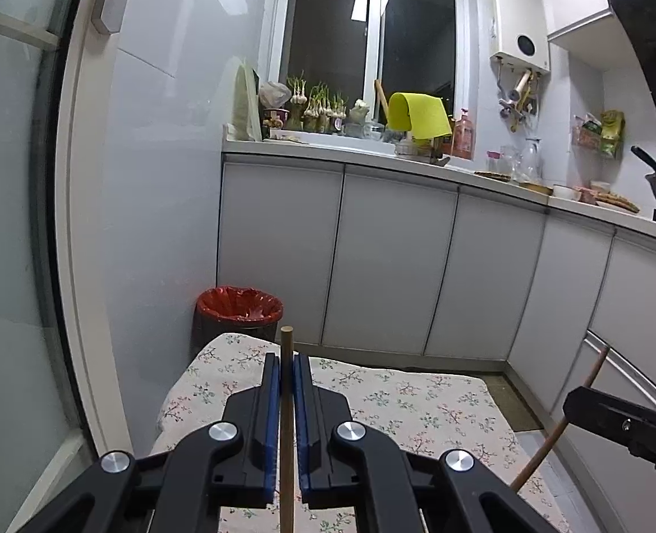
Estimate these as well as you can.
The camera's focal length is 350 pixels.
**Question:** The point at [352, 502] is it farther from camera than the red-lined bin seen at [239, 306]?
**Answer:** nope

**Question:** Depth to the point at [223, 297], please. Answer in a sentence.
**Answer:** From the lens, the point at [223, 297] is about 104.7 cm away.

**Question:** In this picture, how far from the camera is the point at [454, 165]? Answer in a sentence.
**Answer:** By my estimate, the point at [454, 165] is 154.9 cm from the camera.

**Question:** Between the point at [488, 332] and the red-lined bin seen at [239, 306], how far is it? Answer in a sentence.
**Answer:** The distance from the red-lined bin seen at [239, 306] to the point at [488, 332] is 93.9 cm.

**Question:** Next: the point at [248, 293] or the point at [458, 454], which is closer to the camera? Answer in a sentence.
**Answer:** Between the point at [248, 293] and the point at [458, 454], the one that comes first in depth is the point at [458, 454].

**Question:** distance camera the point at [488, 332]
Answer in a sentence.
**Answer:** The point at [488, 332] appears at a camera distance of 123.8 cm.

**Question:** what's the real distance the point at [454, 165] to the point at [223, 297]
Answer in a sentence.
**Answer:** In the real scene, the point at [454, 165] and the point at [223, 297] are separated by 121.8 cm, point to point.

